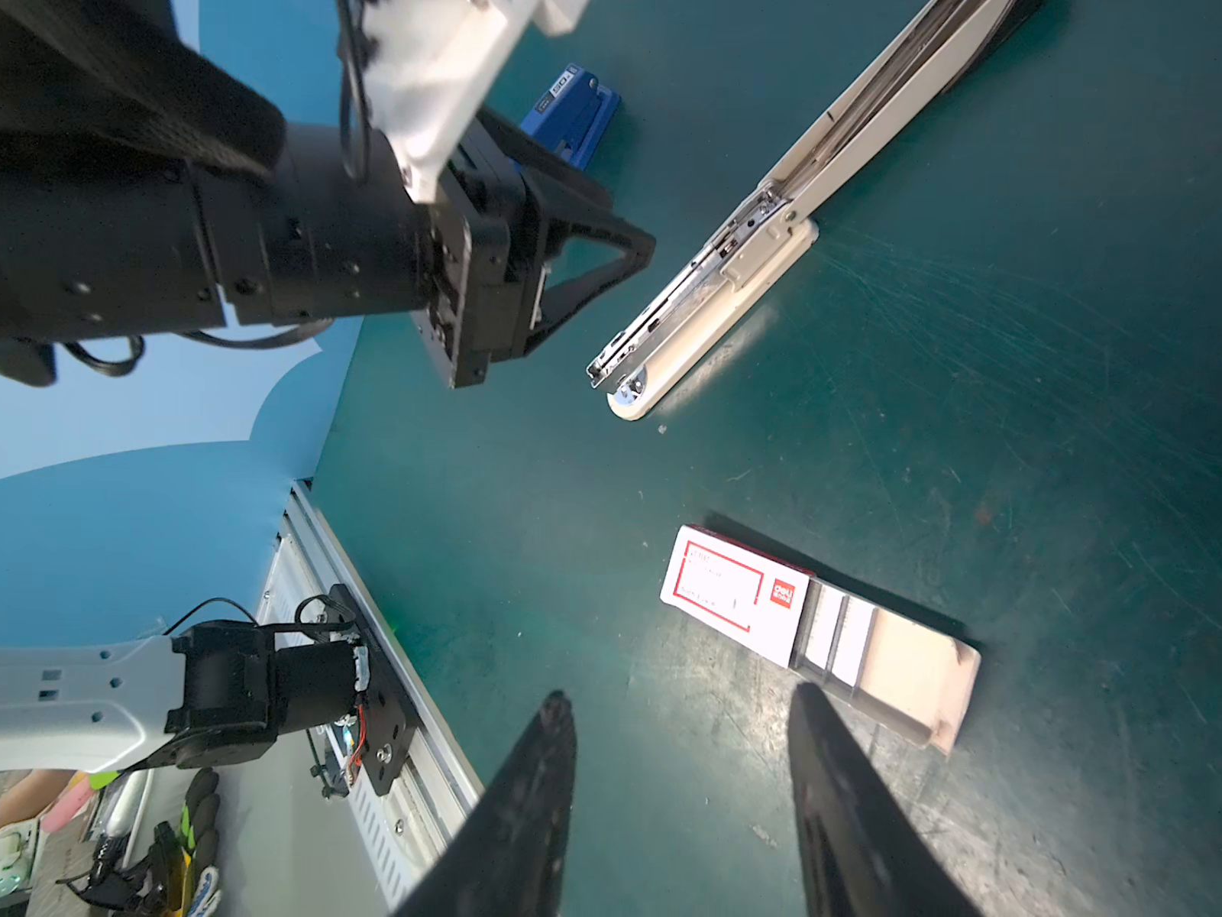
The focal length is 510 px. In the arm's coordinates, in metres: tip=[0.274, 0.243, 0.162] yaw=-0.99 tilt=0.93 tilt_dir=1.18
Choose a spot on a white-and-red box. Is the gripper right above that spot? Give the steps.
White-and-red box: pixel (728, 591)
Going straight down, the gripper lands at: (886, 632)
Error right in the image ≈ -0.067 m
Error up in the image ≈ 0.014 m
Image right, in the arm's axes = (cos(yaw), sin(yaw)) = (cos(-0.99), sin(-0.99)) = (0.549, -0.836)
Image up, in the arm's axes = (-sin(yaw), cos(yaw)) = (0.836, 0.549)
Move = error right × image right + error up × image up = -0.067 × (0.549, -0.836) + 0.014 × (0.836, 0.549) = (-0.025, 0.064) m
New position = tip + move = (0.274, 0.243) + (-0.025, 0.064) = (0.249, 0.307) m
Distance to move = √((-0.025)² + 0.064²) = 0.069 m
Lined up (within 0.02 m)? 0.069 ≥ 0.02, so no
